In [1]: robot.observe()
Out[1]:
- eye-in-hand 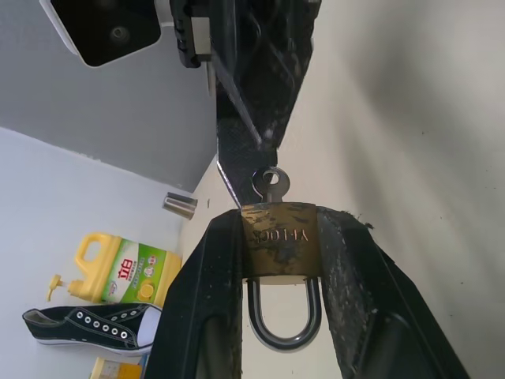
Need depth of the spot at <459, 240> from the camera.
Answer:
14.6 centimeters.
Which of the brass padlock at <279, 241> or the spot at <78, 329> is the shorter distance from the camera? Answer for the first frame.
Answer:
The brass padlock at <279, 241>.
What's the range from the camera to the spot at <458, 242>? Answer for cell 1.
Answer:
14.7 centimeters.
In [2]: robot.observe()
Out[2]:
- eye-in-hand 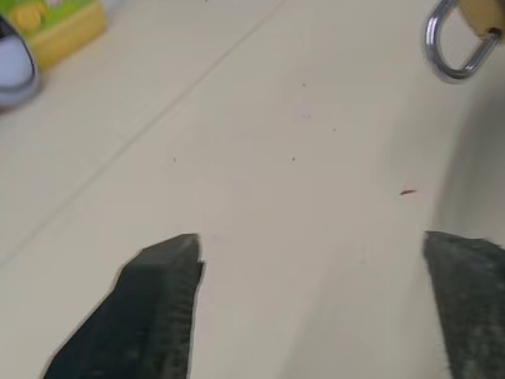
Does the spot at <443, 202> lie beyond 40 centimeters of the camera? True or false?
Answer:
False.
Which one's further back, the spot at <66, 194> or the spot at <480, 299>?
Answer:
The spot at <66, 194>.
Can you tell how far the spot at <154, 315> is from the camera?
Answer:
7.1 centimeters.
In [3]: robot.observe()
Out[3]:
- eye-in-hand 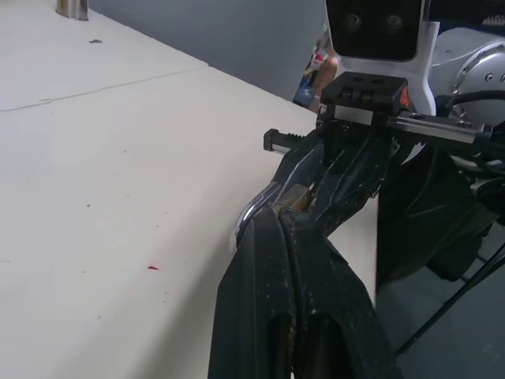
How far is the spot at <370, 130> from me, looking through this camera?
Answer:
14.4 centimeters.
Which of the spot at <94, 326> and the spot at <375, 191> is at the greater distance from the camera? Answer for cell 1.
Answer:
The spot at <94, 326>.
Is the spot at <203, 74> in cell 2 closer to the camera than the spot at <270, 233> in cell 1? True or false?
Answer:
False.
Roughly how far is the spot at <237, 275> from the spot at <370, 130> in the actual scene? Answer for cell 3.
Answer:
10.5 centimeters.
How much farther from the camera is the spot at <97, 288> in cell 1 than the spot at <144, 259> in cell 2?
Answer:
60.0 centimeters.
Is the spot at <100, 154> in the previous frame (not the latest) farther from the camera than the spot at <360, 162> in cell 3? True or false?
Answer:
True.
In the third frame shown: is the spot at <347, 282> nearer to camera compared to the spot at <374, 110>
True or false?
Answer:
True.
